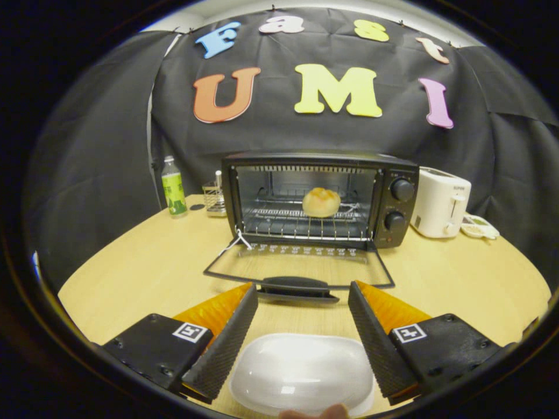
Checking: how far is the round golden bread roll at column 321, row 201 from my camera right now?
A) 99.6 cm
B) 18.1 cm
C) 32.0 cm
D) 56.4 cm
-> C
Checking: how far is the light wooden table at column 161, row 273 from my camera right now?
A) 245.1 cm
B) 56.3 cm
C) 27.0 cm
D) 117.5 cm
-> C
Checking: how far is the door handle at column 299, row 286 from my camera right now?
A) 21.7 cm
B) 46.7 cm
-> A
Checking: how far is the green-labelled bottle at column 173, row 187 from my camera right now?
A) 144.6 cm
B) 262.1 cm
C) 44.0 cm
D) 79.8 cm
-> C
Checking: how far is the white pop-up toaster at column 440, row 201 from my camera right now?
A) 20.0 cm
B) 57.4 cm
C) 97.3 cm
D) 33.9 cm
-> D
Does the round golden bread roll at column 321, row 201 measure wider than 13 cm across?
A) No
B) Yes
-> A
